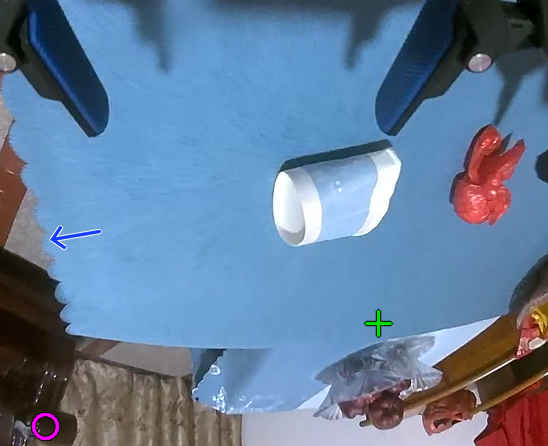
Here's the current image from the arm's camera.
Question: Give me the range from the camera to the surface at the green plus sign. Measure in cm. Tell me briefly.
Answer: Somewhere near 44.9 cm.

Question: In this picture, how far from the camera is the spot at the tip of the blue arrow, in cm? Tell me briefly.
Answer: It's 24.6 cm away.

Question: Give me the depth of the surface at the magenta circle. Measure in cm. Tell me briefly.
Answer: 71.3 cm.

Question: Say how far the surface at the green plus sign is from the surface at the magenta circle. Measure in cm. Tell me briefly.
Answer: My estimate is 102.3 cm.

